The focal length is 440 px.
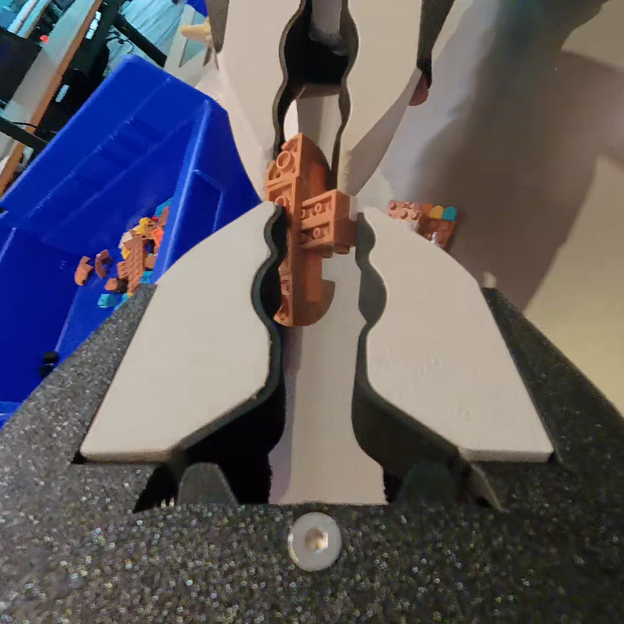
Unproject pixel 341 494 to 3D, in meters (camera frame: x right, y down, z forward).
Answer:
(0.015, 0.089, 0.240)

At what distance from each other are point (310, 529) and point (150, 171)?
1.118ft

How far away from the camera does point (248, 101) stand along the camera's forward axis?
14.2 centimetres

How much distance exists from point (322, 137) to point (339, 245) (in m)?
0.254

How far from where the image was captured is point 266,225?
11.3cm

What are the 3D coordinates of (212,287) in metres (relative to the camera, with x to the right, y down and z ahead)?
(-0.021, -0.006, 0.094)

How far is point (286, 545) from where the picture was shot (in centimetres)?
5.5

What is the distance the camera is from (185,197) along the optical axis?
24.6 centimetres

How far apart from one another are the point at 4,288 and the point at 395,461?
46.2cm

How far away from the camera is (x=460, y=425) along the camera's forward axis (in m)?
0.069

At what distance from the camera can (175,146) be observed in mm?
311

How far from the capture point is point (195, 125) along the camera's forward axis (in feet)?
0.895

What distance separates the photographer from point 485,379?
0.075 metres

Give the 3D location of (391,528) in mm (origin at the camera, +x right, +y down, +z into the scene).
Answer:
(9, 24, 56)

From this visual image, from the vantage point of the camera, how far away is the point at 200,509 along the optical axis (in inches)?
2.27
